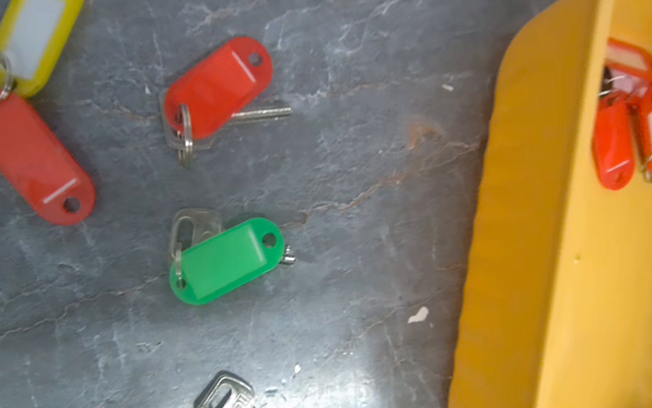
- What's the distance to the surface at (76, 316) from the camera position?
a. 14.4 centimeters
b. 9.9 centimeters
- a
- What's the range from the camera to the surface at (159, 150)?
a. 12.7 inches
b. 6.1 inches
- b
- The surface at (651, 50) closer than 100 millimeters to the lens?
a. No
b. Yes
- a
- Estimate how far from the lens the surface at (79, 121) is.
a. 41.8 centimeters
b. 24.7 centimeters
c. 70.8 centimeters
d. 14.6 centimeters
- d
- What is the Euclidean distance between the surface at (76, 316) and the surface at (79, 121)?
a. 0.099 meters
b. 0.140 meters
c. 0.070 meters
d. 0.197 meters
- c
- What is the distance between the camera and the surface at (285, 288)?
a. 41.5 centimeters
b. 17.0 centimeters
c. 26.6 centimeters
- b
